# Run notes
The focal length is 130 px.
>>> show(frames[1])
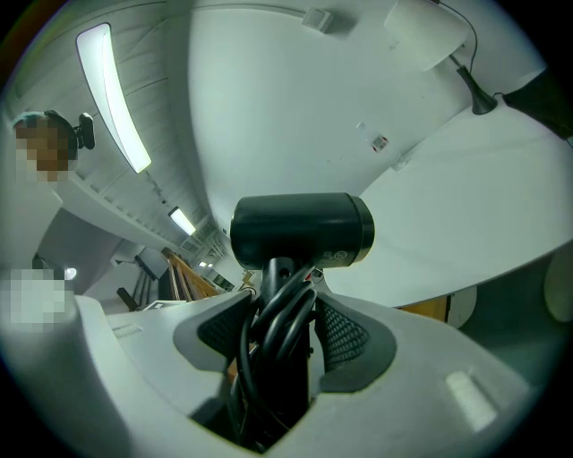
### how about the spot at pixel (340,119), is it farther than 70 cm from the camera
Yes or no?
no

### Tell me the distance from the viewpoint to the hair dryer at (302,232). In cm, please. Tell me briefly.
Depth: 11.0 cm.

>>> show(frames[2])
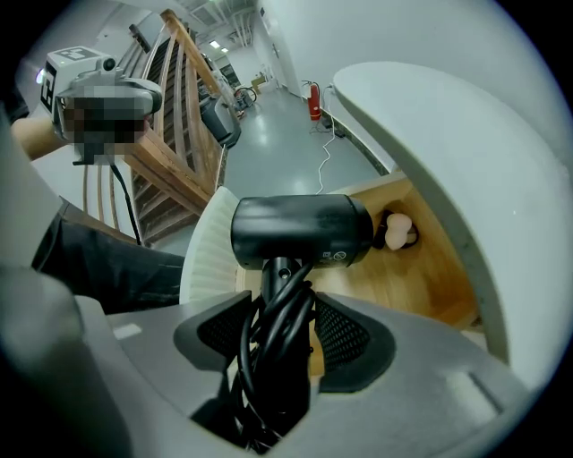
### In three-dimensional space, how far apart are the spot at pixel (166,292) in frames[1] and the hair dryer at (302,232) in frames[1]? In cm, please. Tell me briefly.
475.8 cm

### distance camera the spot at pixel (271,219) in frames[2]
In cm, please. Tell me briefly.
Looks like 11.2 cm.

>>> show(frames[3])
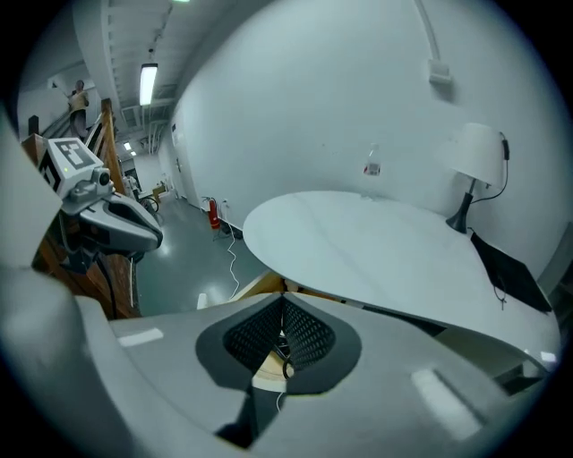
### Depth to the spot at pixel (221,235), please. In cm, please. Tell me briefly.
Looks like 169.3 cm.

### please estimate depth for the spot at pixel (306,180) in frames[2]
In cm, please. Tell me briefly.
102.7 cm.

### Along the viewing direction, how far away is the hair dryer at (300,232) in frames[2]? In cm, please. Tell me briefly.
Looks like 11.0 cm.

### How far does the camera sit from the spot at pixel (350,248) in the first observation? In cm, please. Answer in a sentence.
Its depth is about 11.0 cm.

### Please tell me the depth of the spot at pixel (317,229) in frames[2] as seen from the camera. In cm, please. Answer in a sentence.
It's roughly 11.0 cm from the lens.

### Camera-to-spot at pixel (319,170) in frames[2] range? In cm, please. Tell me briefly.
Close to 103.1 cm.

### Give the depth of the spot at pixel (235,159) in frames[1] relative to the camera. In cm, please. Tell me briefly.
107.1 cm from the camera.

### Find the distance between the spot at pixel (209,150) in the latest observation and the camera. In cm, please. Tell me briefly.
Around 144.6 cm.

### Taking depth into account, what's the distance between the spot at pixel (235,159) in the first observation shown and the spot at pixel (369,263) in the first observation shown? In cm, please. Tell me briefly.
~119.2 cm

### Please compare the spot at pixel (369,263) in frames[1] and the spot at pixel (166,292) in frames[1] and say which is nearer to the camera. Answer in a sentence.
The nearer one is the spot at pixel (369,263) in frames[1].

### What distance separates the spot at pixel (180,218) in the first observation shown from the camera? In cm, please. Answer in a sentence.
I'd say 218.8 cm.

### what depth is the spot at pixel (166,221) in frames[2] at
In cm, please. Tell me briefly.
Roughly 121.5 cm from the viewpoint.

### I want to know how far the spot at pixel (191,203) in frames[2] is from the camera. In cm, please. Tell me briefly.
Depth: 77.1 cm.

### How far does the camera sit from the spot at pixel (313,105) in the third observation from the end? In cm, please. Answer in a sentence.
It's roughly 47.4 cm from the lens.

